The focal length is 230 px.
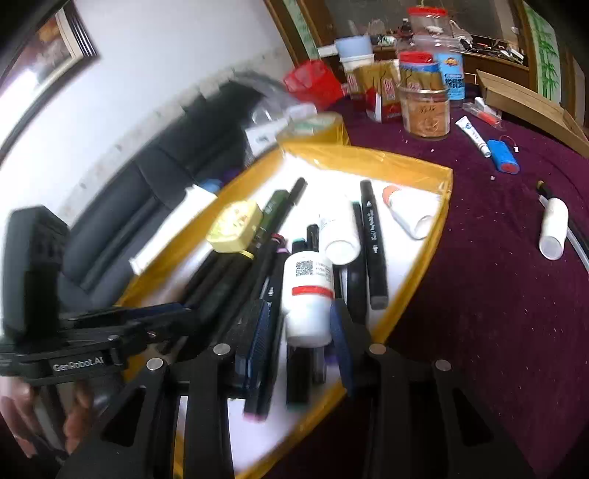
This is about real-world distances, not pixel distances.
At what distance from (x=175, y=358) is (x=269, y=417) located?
0.105 meters

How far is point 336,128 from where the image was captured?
283 millimetres

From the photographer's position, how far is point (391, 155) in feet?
0.662

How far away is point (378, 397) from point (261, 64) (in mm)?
1783

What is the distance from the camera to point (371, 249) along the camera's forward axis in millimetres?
170

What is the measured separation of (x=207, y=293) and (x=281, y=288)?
8.0cm

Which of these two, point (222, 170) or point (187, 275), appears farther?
point (222, 170)

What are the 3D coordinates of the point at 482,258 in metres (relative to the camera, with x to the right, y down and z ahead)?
(0.165, 0.008, 0.150)

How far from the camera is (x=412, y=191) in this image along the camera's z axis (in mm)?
208

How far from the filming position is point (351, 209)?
17.7 cm

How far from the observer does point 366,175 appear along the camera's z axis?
0.243m

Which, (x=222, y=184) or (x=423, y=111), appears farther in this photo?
(x=222, y=184)

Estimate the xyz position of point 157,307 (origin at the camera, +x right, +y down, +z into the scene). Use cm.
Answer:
(-11.8, 5.0, 16.3)

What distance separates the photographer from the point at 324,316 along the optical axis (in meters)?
0.123

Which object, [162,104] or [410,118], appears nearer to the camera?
[410,118]

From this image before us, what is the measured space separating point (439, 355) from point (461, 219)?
134mm

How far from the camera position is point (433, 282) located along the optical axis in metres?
0.158
